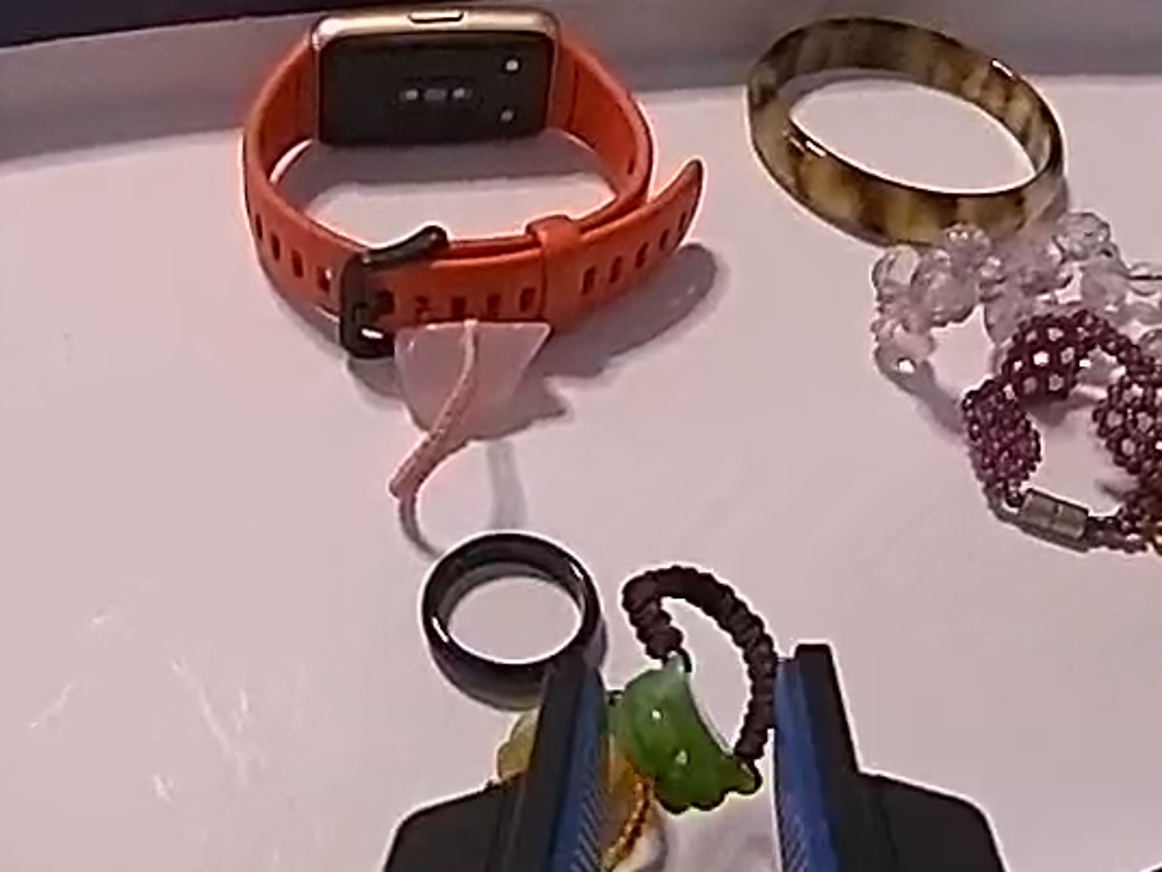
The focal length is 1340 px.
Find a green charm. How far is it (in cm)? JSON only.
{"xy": [662, 732], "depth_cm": 12.9}
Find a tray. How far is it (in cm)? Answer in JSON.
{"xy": [59, 693], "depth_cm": 14.8}
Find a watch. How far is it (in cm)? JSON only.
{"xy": [371, 74], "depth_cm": 21.6}
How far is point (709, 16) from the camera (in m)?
0.25
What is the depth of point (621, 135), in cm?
21.8
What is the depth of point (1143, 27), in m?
0.29
